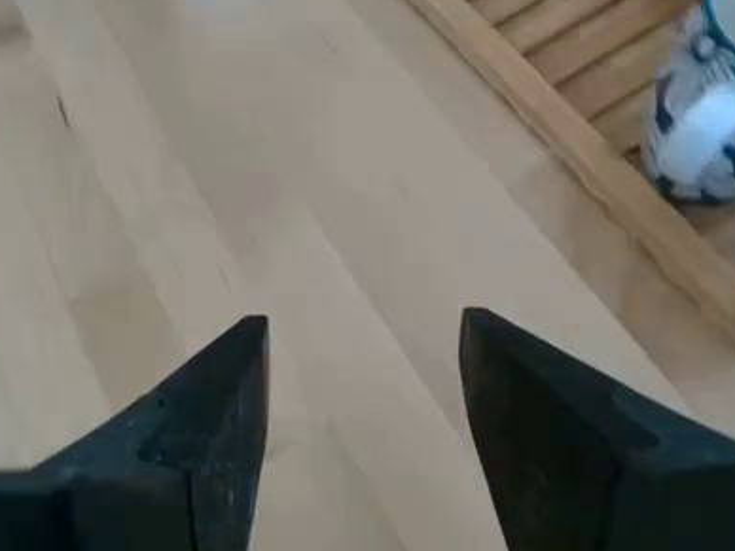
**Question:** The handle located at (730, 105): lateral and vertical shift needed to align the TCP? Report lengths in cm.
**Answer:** 15 centimetres to the right / 2 centimetres up

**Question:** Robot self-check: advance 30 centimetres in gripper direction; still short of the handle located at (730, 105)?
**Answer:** nope

